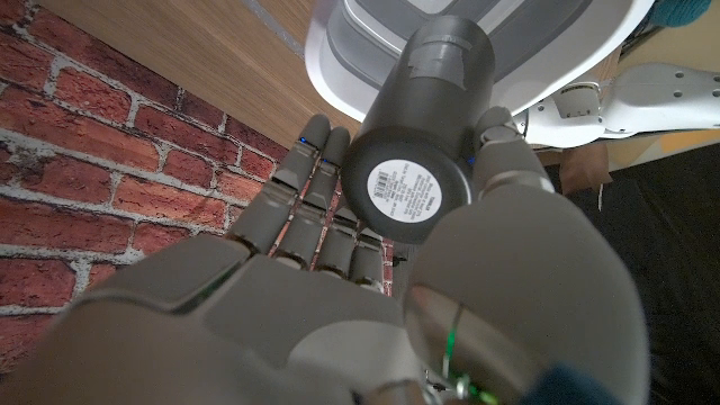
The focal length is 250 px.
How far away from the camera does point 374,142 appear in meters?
0.104

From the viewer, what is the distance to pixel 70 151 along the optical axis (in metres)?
0.387

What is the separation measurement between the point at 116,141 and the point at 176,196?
0.390 feet

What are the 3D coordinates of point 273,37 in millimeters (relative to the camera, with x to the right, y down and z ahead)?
(-153, -271, 422)

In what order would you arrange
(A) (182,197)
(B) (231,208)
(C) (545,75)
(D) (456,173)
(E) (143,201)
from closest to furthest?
(D) (456,173) → (C) (545,75) → (E) (143,201) → (A) (182,197) → (B) (231,208)

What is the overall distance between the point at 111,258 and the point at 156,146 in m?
0.199

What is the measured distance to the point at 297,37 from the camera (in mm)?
422

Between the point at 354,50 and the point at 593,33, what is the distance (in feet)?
0.720

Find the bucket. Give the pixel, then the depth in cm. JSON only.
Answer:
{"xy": [552, 51], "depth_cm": 24.2}

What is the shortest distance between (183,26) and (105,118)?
0.656ft

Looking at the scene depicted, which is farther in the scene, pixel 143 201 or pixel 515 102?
pixel 143 201

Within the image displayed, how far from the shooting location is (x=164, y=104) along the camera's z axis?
50.0cm

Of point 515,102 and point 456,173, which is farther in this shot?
point 515,102

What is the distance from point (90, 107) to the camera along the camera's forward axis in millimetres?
413

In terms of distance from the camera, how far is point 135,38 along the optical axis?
42.6 centimetres

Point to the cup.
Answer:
[433, 101]

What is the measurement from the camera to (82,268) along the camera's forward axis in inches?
14.68

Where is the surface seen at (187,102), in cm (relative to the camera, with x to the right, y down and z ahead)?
(-37.7, -21.4, 53.3)

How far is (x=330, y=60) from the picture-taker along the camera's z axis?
0.253 m
